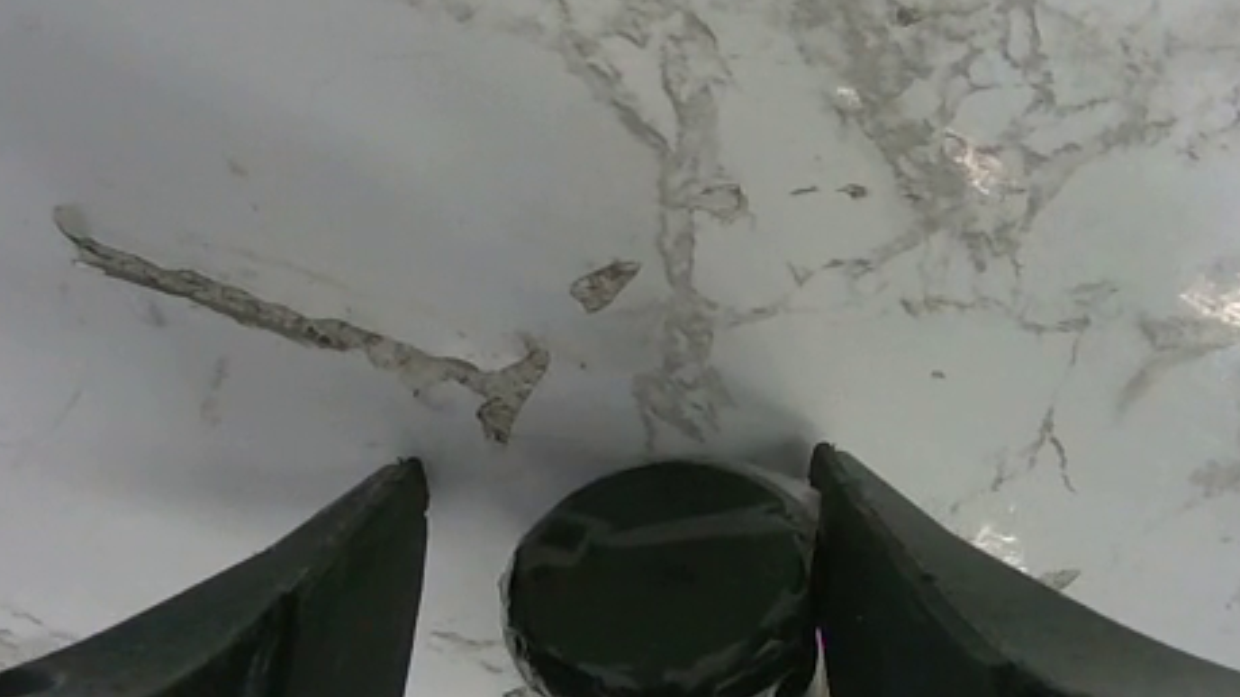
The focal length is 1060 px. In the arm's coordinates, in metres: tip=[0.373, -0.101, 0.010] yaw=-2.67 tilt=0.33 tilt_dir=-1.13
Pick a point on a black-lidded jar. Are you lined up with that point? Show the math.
Black-lidded jar: at (655, 598)
Spot straight below the gripper: (614, 471)
Gap right in the picture: about 0.005 m
Gap up in the picture: about 0.004 m
Picture right, in the arm's axes = (cos(yaw), sin(yaw)) = (cos(-2.67), sin(-2.67)) = (-0.891, -0.454)
Picture up, in the arm's axes = (-sin(yaw), cos(yaw)) = (0.454, -0.891)
Move = gap right * picture right + gap up * picture up = 0.005 * (-0.891, -0.454) + 0.004 * (0.454, -0.891) = (-0.003, -0.006) m
Target = tip + move = (0.373, -0.101) + (-0.003, -0.006) = (0.370, -0.107) m
Distance to move = sqrt((-0.003)^2 + (-0.006)^2) = 0.007 m
Lined up (within 0.02 m)? 0.007 < 0.02, so yes
